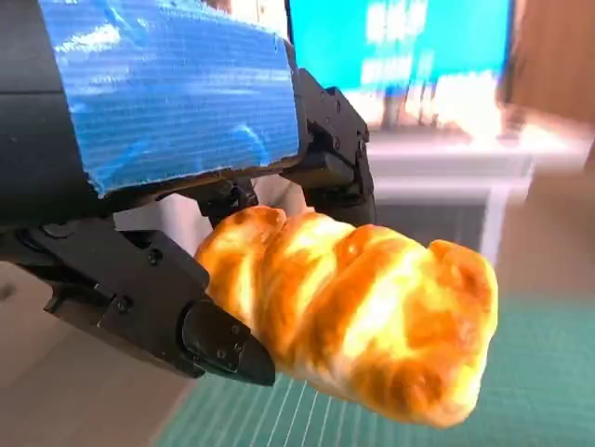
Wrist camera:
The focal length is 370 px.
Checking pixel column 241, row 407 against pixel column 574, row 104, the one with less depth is pixel column 241, row 407.
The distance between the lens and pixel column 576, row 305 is 0.309 m.
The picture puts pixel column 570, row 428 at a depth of 0.204 m.
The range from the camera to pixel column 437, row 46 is 0.928 m.
